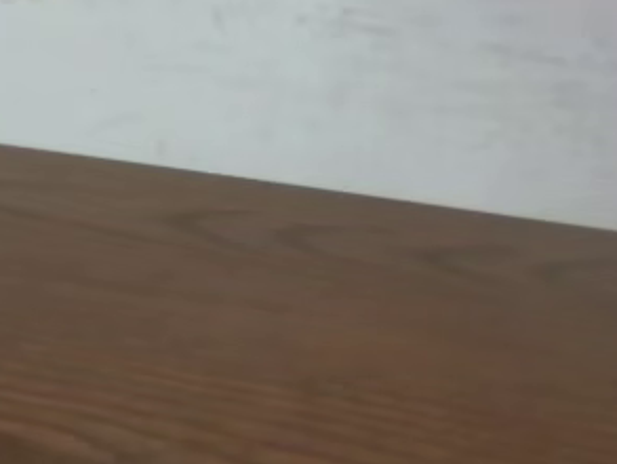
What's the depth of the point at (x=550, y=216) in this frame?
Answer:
I'd estimate 66.8 cm.
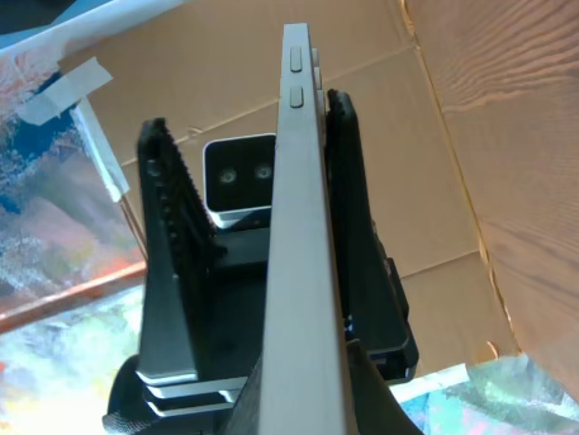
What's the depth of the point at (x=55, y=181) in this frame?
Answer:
I'd estimate 78.0 cm.
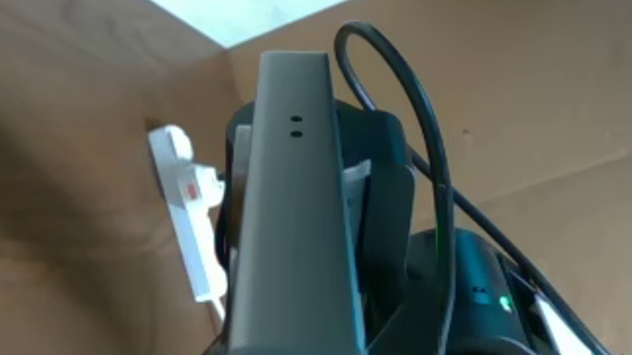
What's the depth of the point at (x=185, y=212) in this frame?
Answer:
I'd estimate 73.2 cm.
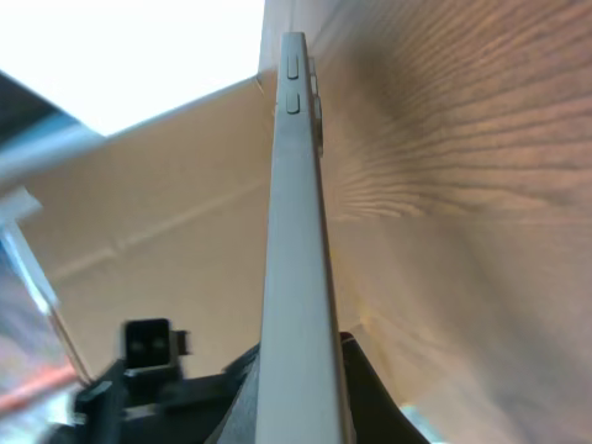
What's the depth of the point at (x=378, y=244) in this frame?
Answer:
I'd estimate 57.0 cm.
